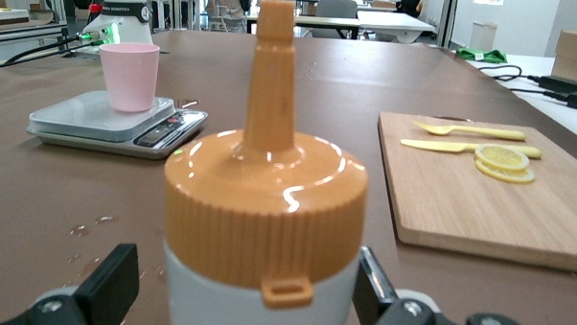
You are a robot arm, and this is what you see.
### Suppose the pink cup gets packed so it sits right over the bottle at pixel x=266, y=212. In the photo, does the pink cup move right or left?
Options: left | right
right

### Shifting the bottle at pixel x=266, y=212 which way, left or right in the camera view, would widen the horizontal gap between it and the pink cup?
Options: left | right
right

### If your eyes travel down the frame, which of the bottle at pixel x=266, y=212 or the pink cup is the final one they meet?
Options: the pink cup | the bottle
the bottle

